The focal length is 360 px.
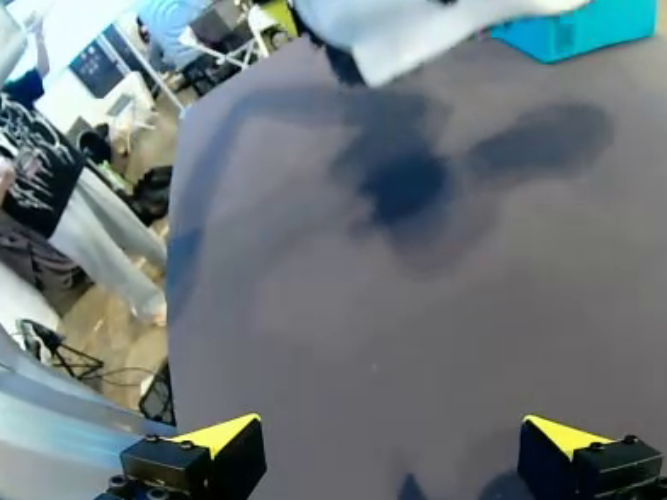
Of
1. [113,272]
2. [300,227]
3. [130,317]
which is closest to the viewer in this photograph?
[300,227]

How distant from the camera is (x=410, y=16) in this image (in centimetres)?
20.0

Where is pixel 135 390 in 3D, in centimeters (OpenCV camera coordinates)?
(-105.5, 67.1, 154.5)

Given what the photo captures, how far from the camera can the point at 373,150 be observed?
1.441ft

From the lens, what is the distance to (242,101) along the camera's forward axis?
0.724 metres

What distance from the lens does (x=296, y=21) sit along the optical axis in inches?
8.85

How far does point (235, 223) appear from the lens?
1.574 ft

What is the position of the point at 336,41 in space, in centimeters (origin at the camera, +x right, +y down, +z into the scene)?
(-0.4, -14.3, 21.5)

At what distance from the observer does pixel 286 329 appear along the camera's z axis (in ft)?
1.149

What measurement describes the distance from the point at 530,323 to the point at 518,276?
4.5 centimetres

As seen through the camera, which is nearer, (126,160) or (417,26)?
(417,26)

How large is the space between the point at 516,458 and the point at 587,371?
0.087 m

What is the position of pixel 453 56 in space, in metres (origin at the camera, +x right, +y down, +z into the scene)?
(0.180, -0.322, 0.502)

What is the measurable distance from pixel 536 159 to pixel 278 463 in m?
0.400

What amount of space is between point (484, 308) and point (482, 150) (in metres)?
0.192

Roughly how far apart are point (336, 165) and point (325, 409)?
29.5 centimetres

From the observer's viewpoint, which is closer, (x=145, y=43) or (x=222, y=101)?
(x=222, y=101)

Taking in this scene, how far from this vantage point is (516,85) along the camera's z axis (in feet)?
1.335

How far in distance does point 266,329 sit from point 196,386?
0.112 meters

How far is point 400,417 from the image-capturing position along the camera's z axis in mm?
257

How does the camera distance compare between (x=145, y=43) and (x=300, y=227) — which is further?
(x=145, y=43)

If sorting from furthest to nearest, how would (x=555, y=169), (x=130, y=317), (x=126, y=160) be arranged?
(x=126, y=160) > (x=130, y=317) > (x=555, y=169)

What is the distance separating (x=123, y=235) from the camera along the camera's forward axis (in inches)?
62.08
